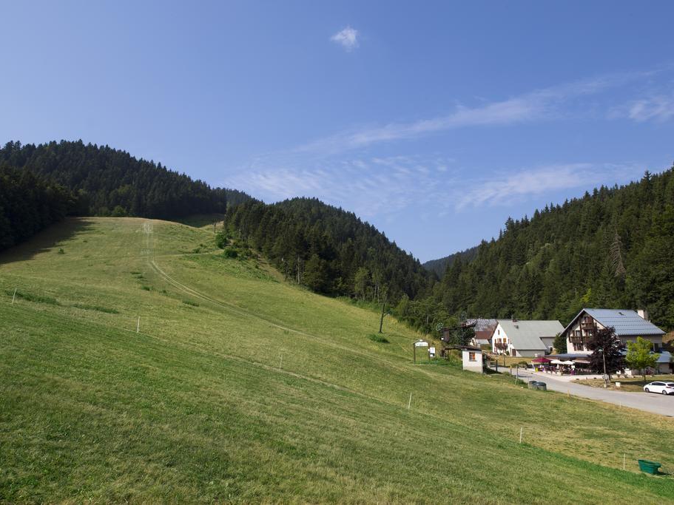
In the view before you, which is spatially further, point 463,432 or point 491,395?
point 491,395

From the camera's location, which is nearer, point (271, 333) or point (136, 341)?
point (136, 341)

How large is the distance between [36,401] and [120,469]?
3.33 metres

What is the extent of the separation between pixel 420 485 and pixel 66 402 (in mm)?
9675

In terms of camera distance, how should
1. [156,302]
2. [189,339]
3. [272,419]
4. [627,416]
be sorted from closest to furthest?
[272,419] < [189,339] < [627,416] < [156,302]

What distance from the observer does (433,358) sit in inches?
2487

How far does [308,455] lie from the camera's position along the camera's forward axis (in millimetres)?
12749

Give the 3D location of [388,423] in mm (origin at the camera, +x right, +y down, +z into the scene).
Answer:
(2337, 7880, 20528)

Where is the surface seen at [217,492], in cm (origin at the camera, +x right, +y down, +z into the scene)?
(-250, 503, 930)

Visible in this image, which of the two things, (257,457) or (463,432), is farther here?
(463,432)

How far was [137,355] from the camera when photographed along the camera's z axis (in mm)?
19075

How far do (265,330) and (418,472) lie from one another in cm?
3178

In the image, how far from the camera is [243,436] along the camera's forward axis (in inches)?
502

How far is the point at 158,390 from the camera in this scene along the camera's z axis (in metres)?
14.7

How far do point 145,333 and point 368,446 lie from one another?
1806 centimetres

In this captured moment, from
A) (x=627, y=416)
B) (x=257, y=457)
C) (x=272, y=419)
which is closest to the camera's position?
(x=257, y=457)

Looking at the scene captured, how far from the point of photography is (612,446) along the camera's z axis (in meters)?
26.4

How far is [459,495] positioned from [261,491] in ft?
19.4

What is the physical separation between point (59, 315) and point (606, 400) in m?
49.2

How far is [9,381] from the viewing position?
36.9ft

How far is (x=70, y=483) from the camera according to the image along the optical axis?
8.09 meters

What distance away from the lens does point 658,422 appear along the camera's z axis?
33621mm

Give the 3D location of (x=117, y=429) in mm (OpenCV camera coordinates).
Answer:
(-5272, 4268, 10607)
